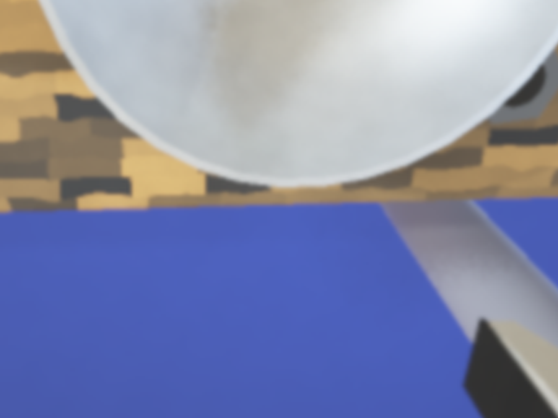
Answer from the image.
The bowl at pixel (x=343, y=3) has a depth from the camera of 24 cm.
The point at (x=42, y=336) has a depth from the camera of 136 cm.
The point at (x=32, y=260) has a depth from the camera of 127 cm.
The point at (x=146, y=50) has a depth from the camera of 22 cm.
